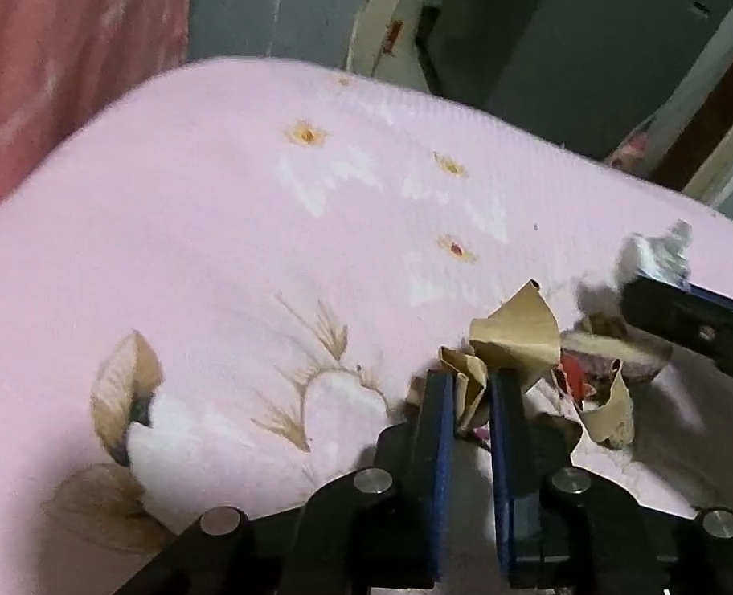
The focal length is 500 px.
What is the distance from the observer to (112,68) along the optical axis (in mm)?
273

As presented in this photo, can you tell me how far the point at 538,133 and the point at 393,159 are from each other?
1014mm

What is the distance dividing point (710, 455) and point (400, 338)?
4.86 inches

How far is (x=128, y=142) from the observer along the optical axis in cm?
16.4

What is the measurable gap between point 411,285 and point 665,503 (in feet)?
0.360

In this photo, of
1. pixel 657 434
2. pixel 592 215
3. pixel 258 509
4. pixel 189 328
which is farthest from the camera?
pixel 592 215

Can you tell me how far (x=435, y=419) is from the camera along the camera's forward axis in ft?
0.319

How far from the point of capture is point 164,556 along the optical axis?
64mm

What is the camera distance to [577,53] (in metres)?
0.882

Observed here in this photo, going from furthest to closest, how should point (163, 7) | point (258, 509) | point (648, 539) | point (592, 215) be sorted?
point (163, 7), point (592, 215), point (258, 509), point (648, 539)

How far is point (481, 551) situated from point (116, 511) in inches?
3.38

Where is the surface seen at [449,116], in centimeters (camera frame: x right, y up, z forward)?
(4.0, 9.1, 23.2)

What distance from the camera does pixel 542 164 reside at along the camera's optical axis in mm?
235

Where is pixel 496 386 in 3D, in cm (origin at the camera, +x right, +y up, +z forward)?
(2.9, -2.0, 10.7)

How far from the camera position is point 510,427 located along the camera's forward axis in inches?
3.56

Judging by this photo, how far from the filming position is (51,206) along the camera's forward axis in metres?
0.140

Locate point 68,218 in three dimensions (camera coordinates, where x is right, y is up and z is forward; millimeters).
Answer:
(-99, 23, 138)

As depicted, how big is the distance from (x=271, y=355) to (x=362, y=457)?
0.035 meters

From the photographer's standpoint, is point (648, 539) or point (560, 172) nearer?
point (648, 539)

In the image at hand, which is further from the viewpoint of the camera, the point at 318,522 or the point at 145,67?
the point at 145,67

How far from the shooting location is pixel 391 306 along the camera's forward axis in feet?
0.501

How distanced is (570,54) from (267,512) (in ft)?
3.473

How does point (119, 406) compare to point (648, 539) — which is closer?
point (648, 539)
